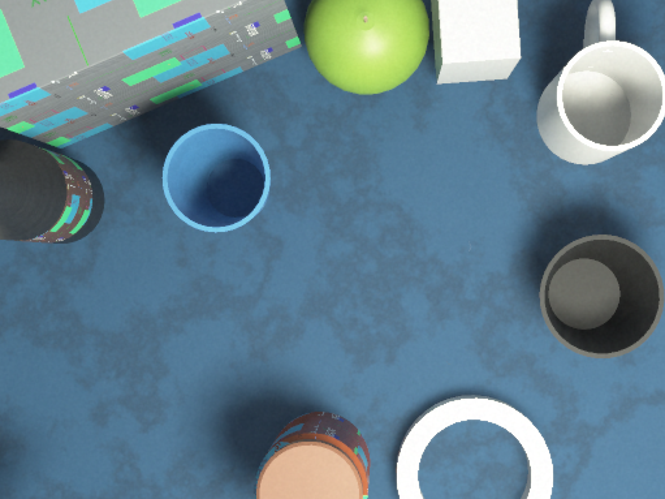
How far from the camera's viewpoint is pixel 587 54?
0.853 meters

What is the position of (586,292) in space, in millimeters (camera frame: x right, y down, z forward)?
(172, 29, 949)

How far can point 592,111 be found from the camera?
95.1 centimetres

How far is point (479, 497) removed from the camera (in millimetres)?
954

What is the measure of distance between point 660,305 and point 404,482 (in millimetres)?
207

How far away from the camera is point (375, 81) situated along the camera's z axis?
2.961ft

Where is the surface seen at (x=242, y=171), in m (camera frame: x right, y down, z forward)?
(-0.062, -0.054, 0.959)

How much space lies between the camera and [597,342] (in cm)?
90.7

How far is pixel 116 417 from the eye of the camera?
3.164 ft

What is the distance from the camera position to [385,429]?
0.957 metres

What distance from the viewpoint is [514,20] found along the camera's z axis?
2.816ft

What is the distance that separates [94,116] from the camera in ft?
2.960

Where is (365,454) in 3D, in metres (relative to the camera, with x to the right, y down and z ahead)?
(0.021, 0.131, 0.895)
